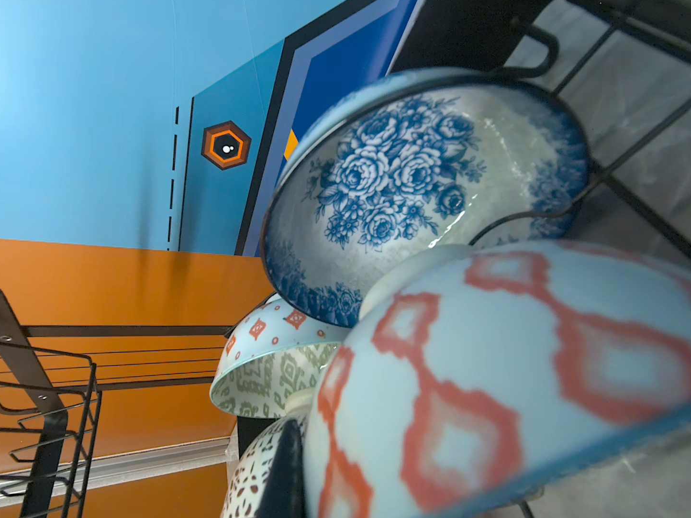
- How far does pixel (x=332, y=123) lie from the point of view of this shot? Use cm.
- 9.4 centimetres
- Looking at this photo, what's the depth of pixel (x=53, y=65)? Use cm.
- 21.3 centimetres
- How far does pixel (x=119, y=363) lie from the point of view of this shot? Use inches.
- 18.3 inches
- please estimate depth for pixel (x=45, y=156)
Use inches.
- 9.8 inches
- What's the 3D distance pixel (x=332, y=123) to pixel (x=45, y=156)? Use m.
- 0.299 metres
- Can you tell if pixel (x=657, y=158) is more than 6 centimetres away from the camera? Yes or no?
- yes
